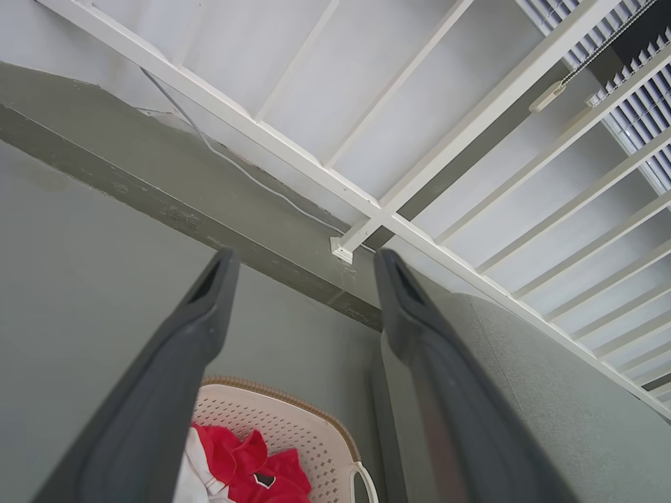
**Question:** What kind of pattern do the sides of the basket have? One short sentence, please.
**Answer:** The basket's sides are dotted with rows of small holes.

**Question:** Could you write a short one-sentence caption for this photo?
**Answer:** A gripper hovers over a laundry basket on a grey floor beside a white railing.

**Question:** What's the range from the camera to the spot at (83, 223), in mm?
**Answer:** 561 mm

**Question:** Could you figure out which of the spot at (658, 366) and the basket @ (295, 425) is farther away?
**Answer:** The spot at (658, 366)

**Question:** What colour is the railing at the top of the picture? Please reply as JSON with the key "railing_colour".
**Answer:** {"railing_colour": "white"}

